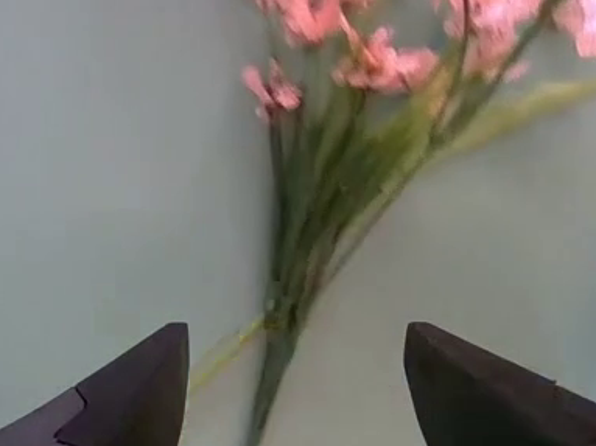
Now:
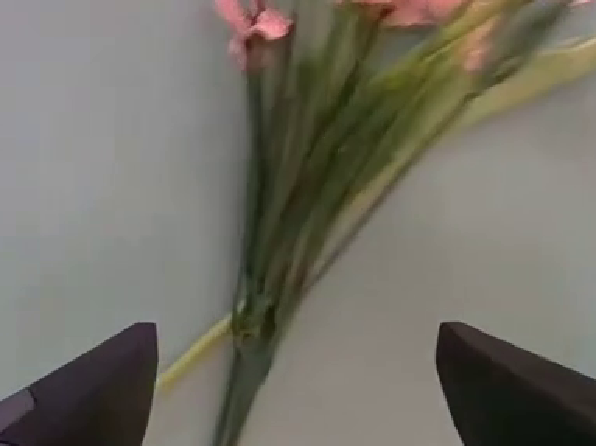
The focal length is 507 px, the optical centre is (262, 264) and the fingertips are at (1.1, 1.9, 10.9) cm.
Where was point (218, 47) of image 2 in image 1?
[246, 111]
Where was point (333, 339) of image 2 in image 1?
[342, 330]
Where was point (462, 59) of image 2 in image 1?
[430, 117]
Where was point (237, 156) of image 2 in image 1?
[262, 191]
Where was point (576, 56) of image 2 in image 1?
[519, 108]
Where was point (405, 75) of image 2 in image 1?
[388, 131]
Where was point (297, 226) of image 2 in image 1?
[311, 244]
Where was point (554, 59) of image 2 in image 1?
[502, 112]
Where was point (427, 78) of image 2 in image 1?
[404, 131]
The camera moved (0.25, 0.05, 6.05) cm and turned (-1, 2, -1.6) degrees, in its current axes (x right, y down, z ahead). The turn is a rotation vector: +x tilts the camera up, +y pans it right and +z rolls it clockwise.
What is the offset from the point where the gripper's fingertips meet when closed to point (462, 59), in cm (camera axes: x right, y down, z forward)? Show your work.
Match in image 1: (430, 117)
Lens distortion: small
Without the rotation = (430, 117) rotated by (1, -2, 1.6) degrees = (415, 114)
Shift in y = 114 − 59 = 55 px
Pixels from centre = 114 − 264 = -150 px
Depth = (focal length × move down − pixels from centre × move ahead) / shift = (507 × 0.05 − (-150) × 6.05) / 55 = (25.35 − (-907.5)) / 55 = 932.85 / 55 = 17.0 cm
Right of the camera = (x − centre x) × depth / focal length = (462 − 262) × 17.0 / 507 = 6.7 cm
Down from the camera = (y − centre y) × depth / focal length = (59 − 264) × 17.0 / 507 = -6.9 cm
Offset = (right, down, depth) − fingertips = (6.7, -6.9, 17.0) − (1.1, 1.9, 10.9) = (5.6, -8.8, 6.1) cm
Between the fingers? no
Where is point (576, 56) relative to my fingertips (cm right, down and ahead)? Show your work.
Match in image 1: (519, 108)
Lens distortion: small
Without the rotation = (519, 108) rotated by (1, -2, 1.6) degrees = (503, 108)
Shift in x = 503 − 576 = -73 px
Pixels from centre = 503 − 262 = 241 px
Depth = (focal length × move right − pixels from centre × move ahead) / shift = (507 × 0.25 − 241 × 6.05) / (-73) = (126.75 − 1458.05) / (-73) = -1331.3 / (-73) = 18.2 cm
Right of the camera ≈ 11.4 cm
Down from the camera ≈ -7.6 cm
Offset = (right, down, depth) − fingertips = (11.4, -7.6, 18.2) − (1.1, 1.9, 10.9) = (10.3, -9.5, 7.3) cm
Between the fingers? no
